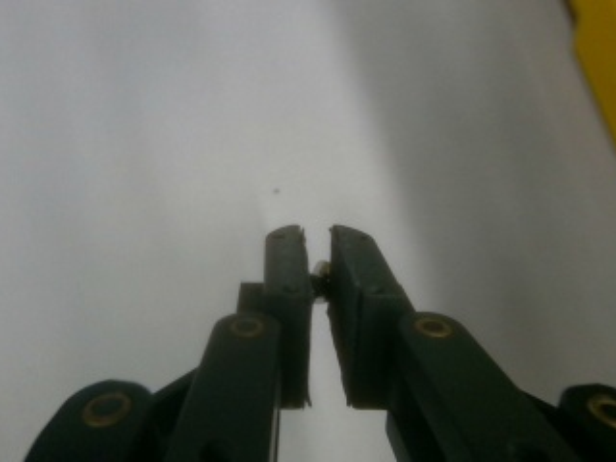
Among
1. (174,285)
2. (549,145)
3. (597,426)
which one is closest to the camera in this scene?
(597,426)

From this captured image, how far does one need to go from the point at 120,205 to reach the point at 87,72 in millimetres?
56

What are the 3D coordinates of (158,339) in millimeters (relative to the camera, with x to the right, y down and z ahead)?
(-52, 38, 143)

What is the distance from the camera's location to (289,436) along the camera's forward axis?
0.466ft

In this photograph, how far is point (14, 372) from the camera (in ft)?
0.447

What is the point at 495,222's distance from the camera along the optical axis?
16.3 centimetres

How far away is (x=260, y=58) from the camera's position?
0.541 feet

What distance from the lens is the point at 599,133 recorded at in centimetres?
17.4

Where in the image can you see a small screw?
[316,270]

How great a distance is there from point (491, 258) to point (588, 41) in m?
0.092

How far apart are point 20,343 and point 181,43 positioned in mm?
127

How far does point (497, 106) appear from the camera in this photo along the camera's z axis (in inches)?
6.76

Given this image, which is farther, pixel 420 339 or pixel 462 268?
pixel 462 268

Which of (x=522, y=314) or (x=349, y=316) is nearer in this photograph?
(x=349, y=316)

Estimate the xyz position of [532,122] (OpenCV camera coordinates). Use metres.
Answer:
(0.088, -0.043, 0.172)

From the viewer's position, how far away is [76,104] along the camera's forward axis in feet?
0.505

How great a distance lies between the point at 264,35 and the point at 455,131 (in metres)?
0.085

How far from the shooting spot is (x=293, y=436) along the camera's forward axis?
142 mm
